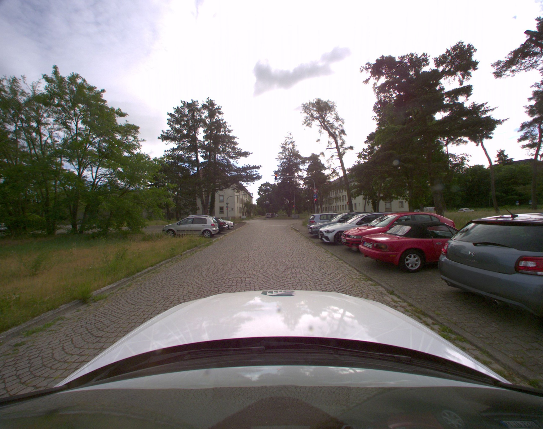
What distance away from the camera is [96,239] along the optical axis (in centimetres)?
1119

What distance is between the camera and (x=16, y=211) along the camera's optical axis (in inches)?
502

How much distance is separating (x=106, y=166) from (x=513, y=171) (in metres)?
113

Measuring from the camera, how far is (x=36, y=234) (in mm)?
11234

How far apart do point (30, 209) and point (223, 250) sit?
11668 millimetres

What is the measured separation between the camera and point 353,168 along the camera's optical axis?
15828mm

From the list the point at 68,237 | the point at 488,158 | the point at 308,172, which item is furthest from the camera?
the point at 308,172

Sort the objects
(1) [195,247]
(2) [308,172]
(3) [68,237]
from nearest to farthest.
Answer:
(1) [195,247], (3) [68,237], (2) [308,172]

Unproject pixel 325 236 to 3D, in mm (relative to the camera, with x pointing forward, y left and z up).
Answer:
(9817, -2423, -1093)

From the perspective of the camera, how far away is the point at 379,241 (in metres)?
5.33

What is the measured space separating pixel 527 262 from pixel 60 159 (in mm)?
17223

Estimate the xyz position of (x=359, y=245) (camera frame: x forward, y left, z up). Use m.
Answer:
(6.24, -2.58, -0.98)

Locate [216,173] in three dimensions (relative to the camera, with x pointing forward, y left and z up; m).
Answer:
(33.29, 9.70, 6.36)

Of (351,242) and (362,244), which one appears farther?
(351,242)

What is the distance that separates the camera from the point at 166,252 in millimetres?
8174

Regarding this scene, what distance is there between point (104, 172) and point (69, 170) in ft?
6.11

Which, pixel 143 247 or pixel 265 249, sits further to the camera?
pixel 143 247

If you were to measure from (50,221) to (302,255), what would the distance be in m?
15.8

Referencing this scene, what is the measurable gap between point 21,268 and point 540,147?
205 ft

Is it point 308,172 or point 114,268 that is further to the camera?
point 308,172

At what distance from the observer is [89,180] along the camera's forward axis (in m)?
13.2

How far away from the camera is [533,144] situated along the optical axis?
36467 mm

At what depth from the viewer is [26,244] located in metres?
9.58
